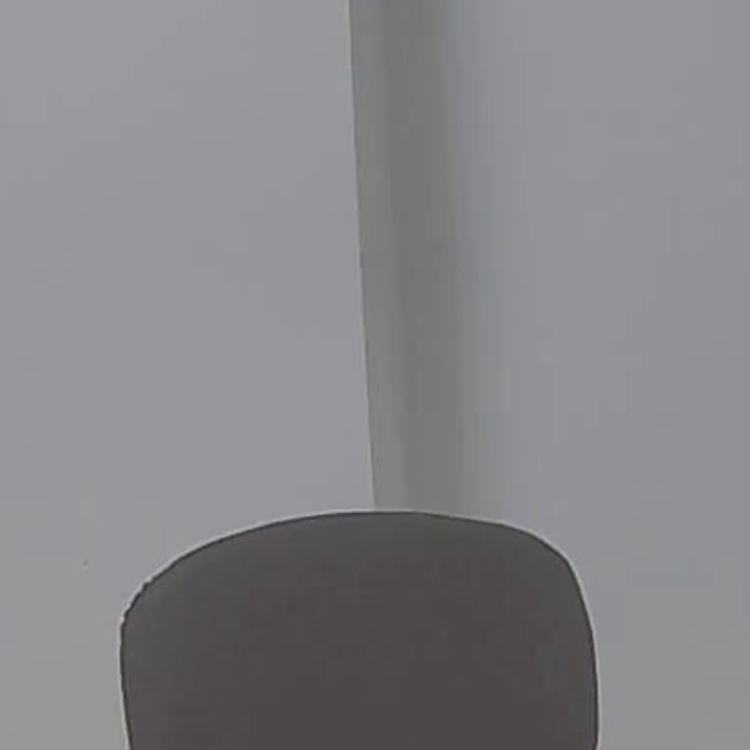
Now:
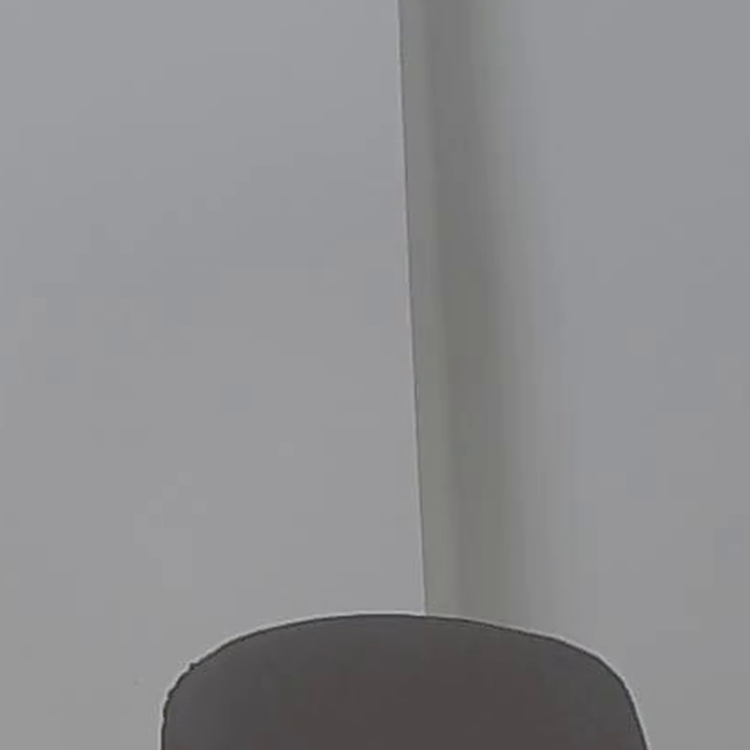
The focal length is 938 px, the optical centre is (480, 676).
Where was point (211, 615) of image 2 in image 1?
[161, 506]
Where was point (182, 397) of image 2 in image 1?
[119, 271]
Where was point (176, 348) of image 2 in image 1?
[111, 219]
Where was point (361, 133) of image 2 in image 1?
out of view
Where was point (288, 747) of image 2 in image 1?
[247, 663]
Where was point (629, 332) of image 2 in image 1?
[584, 183]
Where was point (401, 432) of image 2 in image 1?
[348, 310]
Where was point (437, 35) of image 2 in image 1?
out of view
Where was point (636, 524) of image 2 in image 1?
[585, 384]
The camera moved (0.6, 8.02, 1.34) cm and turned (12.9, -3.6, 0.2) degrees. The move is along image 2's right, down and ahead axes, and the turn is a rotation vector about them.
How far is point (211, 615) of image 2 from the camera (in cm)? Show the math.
Same point in image 1: (161, 506)
Lens distortion: too large to triangulate
Estimated depth ≈ 80.1 cm
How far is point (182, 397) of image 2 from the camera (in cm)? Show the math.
Same point in image 1: (119, 271)
Lens distortion: too large to triangulate
Estimated depth ≈ 81.4 cm
